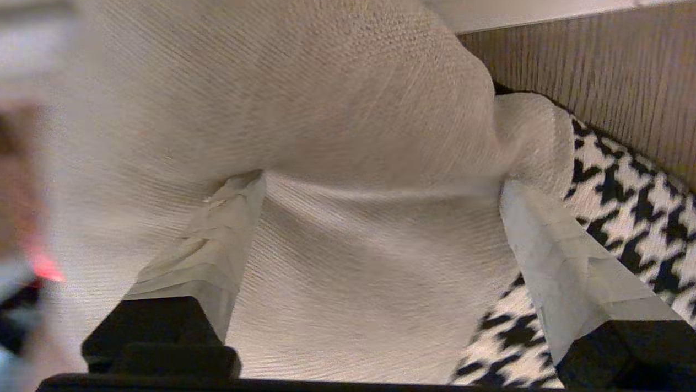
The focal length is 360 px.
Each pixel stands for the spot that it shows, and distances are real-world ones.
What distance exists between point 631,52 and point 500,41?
9.1 cm

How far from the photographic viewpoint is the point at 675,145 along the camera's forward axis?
0.881ft

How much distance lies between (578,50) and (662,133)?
9.1cm

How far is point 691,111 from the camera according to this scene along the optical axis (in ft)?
0.853

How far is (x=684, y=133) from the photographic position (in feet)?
0.870

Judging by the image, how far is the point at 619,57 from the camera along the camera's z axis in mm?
251

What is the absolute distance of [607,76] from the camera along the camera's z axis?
0.256m

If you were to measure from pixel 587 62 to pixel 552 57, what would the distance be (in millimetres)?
25

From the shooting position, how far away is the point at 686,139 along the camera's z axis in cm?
26.7

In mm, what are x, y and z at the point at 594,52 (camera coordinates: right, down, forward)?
(172, -100, 251)

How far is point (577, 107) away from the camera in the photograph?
26.5 cm

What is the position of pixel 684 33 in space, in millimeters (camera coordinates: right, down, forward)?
(227, -110, 244)

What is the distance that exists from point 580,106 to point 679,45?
0.069m

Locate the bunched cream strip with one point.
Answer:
[306, 134]

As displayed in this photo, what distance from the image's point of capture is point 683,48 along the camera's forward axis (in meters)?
0.247
